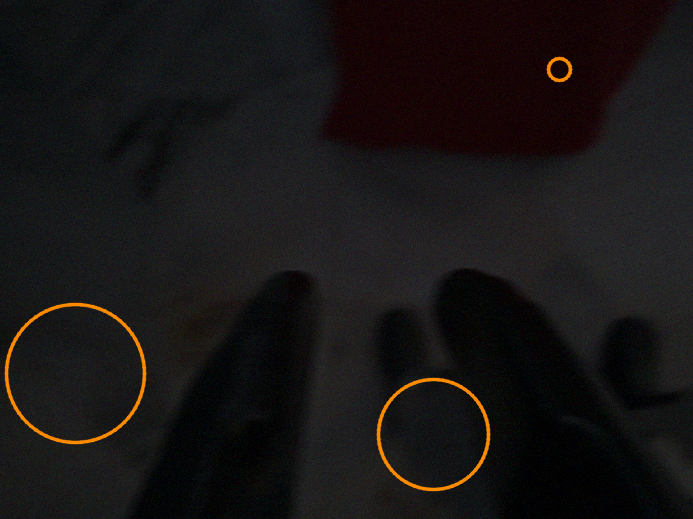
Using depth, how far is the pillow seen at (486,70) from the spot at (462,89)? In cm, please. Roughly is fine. approx. 3 cm
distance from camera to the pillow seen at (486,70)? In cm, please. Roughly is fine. approx. 47 cm
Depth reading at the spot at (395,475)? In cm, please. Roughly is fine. approx. 63 cm
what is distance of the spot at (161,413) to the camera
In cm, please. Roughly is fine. approx. 65 cm
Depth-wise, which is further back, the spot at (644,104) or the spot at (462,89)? the spot at (644,104)
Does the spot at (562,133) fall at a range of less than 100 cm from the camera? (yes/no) yes
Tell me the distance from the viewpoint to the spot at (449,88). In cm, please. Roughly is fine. approx. 50 cm
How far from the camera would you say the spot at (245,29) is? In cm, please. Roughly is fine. approx. 66 cm
